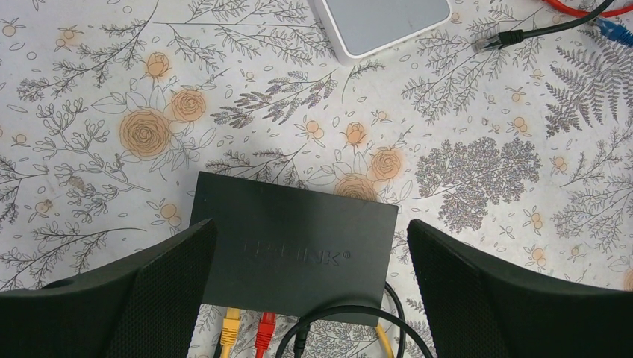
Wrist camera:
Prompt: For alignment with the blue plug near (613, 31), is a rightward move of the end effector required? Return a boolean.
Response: True

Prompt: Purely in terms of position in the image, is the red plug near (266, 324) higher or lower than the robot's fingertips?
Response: The red plug near (266, 324) is lower in the image.

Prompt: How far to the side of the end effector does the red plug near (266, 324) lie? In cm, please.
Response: Compared with the fingertips, the red plug near (266, 324) sits off to the side by 3.9 cm left.

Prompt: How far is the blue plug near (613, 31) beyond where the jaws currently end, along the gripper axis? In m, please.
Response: Counting only the direction the gripper points, the blue plug near (613, 31) is ahead of the jaw tips by 0.223 m.

